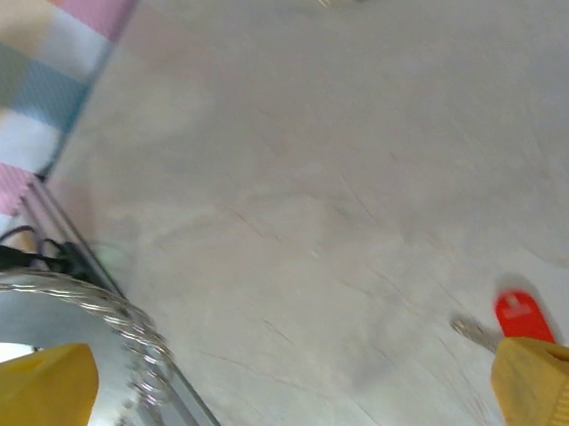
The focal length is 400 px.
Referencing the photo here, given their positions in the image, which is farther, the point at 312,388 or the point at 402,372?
the point at 312,388

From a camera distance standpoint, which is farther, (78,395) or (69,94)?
(69,94)

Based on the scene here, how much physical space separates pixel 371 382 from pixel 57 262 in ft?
1.394

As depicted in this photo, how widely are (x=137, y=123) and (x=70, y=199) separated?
0.168 meters

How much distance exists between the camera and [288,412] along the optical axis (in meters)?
0.295

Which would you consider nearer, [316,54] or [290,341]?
[290,341]

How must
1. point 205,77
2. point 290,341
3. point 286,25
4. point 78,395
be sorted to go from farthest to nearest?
1. point 205,77
2. point 286,25
3. point 290,341
4. point 78,395

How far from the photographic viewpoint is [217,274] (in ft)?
1.223

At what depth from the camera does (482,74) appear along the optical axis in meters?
0.273

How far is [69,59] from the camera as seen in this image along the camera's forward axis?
2.128 feet

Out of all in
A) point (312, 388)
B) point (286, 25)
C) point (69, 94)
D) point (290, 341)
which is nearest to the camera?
point (312, 388)

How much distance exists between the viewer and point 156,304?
0.413m

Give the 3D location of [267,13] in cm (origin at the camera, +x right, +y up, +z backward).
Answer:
(-1.8, 21.1, -42.5)

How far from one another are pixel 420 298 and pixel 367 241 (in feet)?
0.182

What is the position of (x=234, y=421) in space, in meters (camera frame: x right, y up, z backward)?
(-0.040, -0.167, -0.320)

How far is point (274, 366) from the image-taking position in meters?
0.312

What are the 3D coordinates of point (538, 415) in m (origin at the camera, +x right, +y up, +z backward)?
(0.050, -0.039, -0.078)

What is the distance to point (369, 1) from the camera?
34.7 centimetres

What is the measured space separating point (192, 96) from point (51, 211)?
31.6 cm

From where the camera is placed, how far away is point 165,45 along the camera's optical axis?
53.5cm

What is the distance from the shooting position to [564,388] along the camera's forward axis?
0.070 metres

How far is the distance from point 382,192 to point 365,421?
0.156 metres

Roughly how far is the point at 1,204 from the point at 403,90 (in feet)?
2.251
